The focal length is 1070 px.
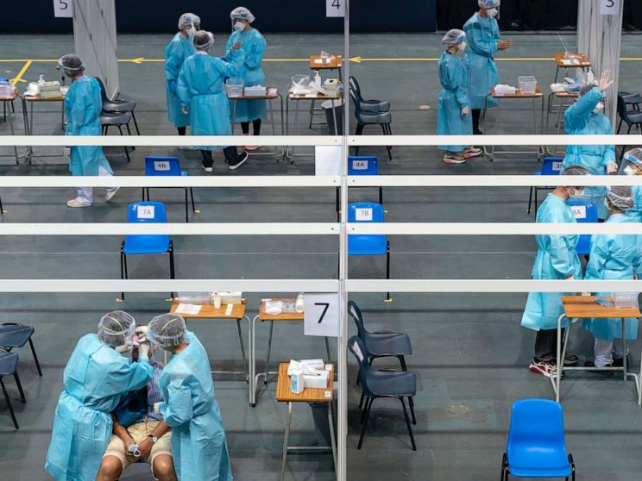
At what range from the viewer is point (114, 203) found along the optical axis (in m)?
12.1

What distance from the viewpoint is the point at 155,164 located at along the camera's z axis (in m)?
10.9

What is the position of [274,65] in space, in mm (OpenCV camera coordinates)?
(-760, -2878, 17640)

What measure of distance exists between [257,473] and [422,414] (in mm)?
1440

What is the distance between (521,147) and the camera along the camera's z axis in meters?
13.9

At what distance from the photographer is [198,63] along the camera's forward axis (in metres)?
12.4

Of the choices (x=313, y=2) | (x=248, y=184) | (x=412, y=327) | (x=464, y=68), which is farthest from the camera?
(x=313, y=2)

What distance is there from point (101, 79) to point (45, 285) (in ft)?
30.0

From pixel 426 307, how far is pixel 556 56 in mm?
6528

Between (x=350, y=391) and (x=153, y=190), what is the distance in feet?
16.1

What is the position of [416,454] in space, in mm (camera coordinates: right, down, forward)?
(691, 1555, 7766)

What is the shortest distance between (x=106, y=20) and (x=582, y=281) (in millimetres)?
10509

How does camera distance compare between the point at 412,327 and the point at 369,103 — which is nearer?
the point at 412,327

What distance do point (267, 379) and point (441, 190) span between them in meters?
4.66

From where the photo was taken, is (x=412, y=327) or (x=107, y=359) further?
(x=412, y=327)

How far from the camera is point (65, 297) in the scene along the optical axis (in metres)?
10.00

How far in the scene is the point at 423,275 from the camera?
1034cm

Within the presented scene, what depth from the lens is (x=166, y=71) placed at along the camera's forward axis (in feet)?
44.3

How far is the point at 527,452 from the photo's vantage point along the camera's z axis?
705cm

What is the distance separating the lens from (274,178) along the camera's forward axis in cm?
736

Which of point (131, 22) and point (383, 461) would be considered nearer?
point (383, 461)

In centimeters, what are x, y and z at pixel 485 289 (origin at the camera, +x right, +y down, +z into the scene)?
(90, 27, 588)

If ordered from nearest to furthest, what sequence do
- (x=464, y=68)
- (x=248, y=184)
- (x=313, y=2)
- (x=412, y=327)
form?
(x=248, y=184)
(x=412, y=327)
(x=464, y=68)
(x=313, y=2)
